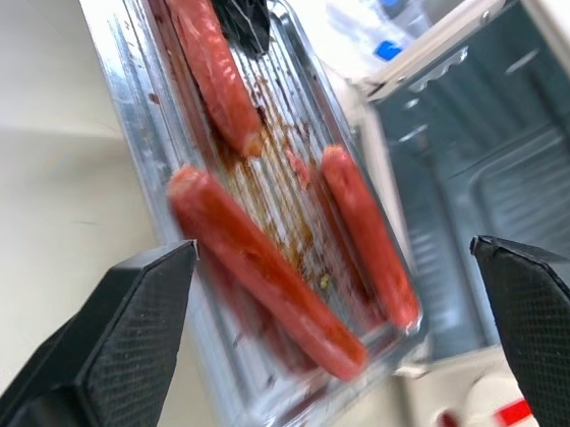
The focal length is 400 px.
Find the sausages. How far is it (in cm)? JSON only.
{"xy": [260, 270], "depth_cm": 14.4}
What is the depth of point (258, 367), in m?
0.145
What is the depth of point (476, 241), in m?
0.105
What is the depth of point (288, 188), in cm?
20.4
